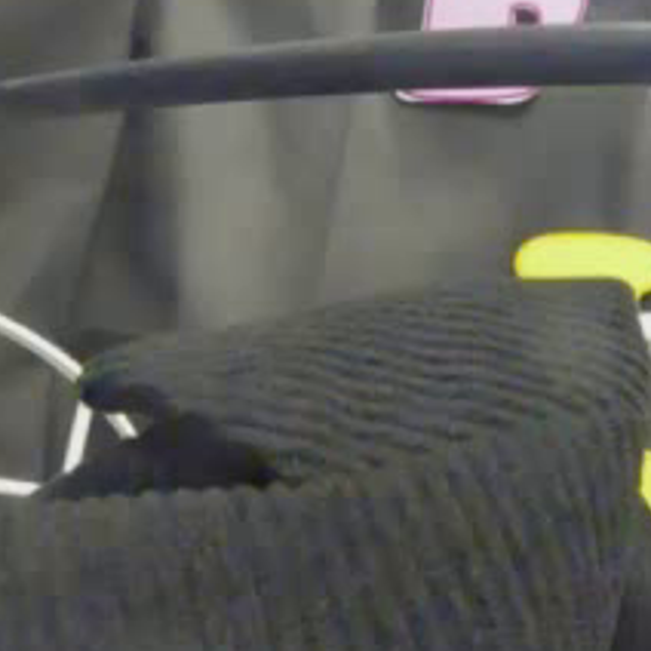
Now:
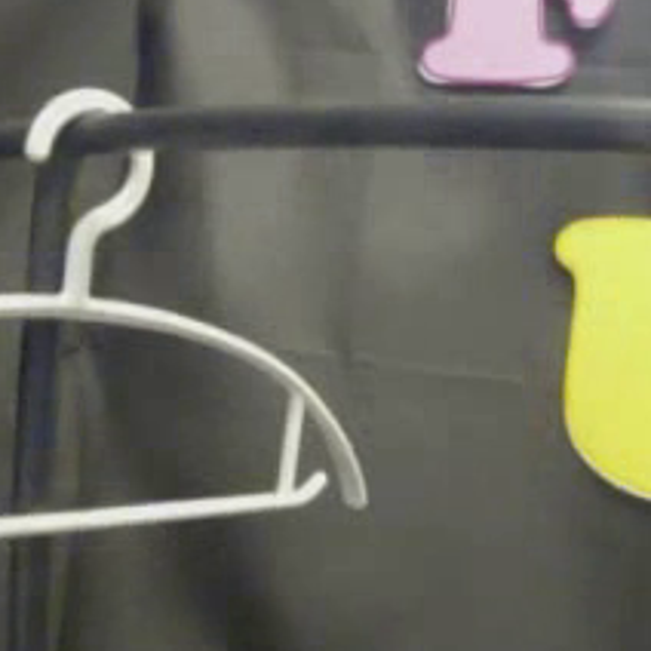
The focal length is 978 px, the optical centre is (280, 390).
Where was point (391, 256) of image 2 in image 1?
[357, 266]
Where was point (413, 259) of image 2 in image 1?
[379, 270]
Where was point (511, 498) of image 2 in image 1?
hidden
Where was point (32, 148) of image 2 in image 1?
out of view
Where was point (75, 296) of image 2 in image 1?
out of view
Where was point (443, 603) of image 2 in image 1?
hidden
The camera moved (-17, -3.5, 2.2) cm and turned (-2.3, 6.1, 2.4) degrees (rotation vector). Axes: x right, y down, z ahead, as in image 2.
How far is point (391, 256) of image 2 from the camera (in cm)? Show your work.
Match in image 1: (357, 266)
Lens distortion: too large to triangulate
Depth by eye: about 107.5 cm
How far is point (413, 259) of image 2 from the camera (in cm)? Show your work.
Match in image 1: (379, 270)
Lens distortion: too large to triangulate
Depth by eye: about 106.7 cm
